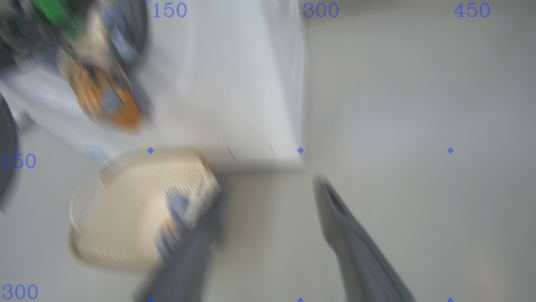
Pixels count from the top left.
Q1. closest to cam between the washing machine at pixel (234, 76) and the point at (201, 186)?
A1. washing machine at pixel (234, 76)

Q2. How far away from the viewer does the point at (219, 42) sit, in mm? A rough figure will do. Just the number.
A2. 252

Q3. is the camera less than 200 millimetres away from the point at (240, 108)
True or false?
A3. False.

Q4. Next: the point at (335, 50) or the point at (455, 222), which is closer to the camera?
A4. point at (455, 222)

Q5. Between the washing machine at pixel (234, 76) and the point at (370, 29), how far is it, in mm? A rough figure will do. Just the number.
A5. 693

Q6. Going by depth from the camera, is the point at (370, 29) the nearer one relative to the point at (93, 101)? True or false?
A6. False.

